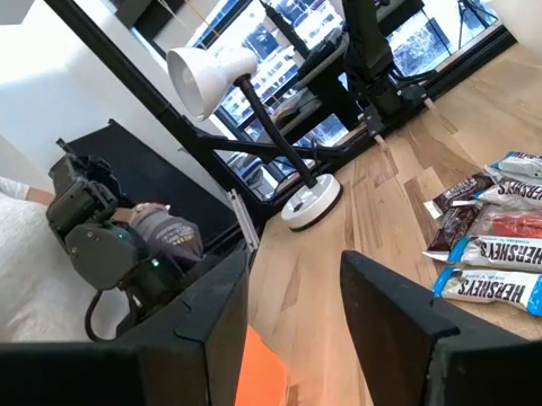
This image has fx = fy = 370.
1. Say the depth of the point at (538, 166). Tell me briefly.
The point at (538, 166) sits about 13.3 in away.
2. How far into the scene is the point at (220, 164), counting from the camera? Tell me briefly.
31.8 in from the camera.
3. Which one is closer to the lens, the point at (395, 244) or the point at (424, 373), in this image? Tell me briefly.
Should be the point at (424, 373).
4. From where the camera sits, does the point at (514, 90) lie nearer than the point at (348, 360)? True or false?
false
